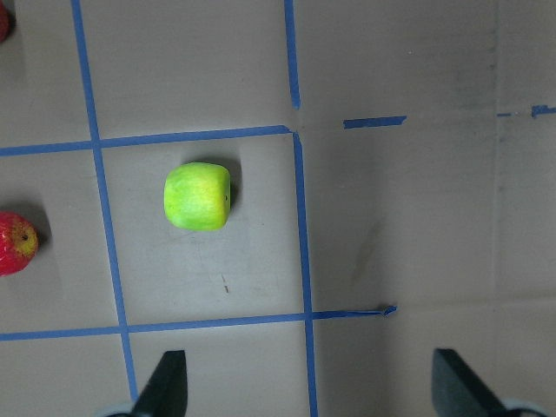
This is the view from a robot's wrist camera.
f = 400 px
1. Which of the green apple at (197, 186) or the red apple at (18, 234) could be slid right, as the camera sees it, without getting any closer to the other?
the green apple
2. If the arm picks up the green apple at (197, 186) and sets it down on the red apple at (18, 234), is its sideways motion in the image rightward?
no
